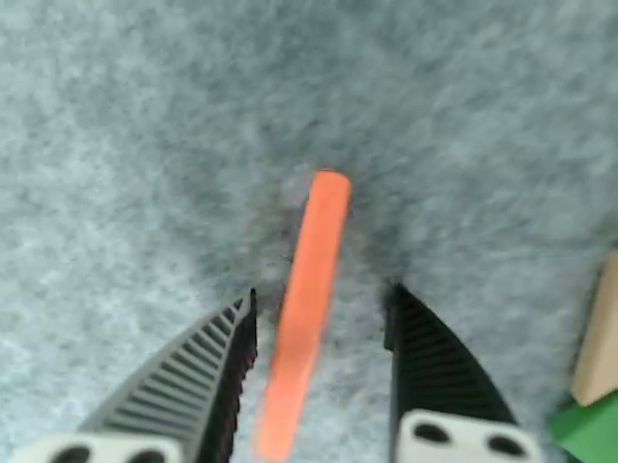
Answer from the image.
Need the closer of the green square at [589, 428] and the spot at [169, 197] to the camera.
The spot at [169, 197].
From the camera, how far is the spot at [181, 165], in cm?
9.7cm.
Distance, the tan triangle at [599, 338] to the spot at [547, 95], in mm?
65mm.
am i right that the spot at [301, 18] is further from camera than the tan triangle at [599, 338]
No.
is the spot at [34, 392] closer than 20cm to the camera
Yes.
